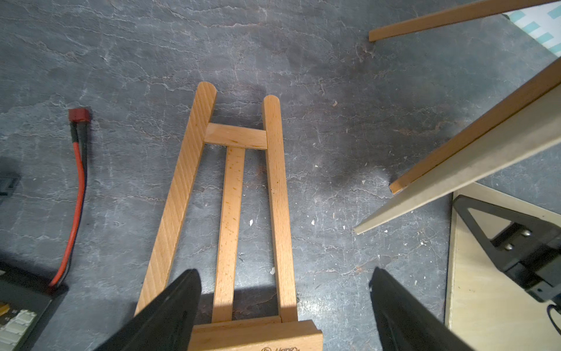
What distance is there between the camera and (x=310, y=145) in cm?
25.6

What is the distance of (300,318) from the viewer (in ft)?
0.760

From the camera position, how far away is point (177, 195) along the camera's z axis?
182 mm

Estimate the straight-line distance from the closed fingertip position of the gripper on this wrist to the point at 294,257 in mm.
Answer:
150

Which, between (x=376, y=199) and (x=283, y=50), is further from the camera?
(x=376, y=199)

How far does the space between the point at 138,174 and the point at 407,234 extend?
0.352 meters

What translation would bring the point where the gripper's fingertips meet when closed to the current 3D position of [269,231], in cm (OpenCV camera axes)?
(-1.7, 1.7, 13.6)

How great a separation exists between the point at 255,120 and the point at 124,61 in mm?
144

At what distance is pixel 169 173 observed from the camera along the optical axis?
0.206 metres

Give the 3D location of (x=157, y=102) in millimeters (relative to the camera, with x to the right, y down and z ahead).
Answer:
(-134, -67, 208)

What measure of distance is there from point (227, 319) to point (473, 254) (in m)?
0.385

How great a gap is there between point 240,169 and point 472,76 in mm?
462

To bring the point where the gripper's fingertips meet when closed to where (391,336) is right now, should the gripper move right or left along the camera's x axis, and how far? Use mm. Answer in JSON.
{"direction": "right", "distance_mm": 44}

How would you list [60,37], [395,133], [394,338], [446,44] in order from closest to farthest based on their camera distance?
[394,338]
[60,37]
[395,133]
[446,44]

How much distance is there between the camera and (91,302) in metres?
0.177

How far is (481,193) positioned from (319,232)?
1.016 ft

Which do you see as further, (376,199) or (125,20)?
(376,199)

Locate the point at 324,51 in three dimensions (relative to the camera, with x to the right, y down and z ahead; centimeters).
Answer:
(5.8, -15.6, 27.5)

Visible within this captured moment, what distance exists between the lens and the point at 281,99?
9.84 inches

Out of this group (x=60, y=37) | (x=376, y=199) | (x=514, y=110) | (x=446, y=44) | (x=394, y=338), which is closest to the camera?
(x=394, y=338)

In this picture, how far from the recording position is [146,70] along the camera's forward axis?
0.207 m

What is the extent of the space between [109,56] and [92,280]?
20.4cm

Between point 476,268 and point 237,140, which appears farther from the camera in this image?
point 476,268

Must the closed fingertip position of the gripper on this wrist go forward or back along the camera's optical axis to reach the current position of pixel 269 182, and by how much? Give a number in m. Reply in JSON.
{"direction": "forward", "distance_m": 0.112}

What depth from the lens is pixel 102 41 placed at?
0.648 feet

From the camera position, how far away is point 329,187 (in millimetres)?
259

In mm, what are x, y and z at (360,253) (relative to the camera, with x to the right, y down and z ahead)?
(103, 104, 262)
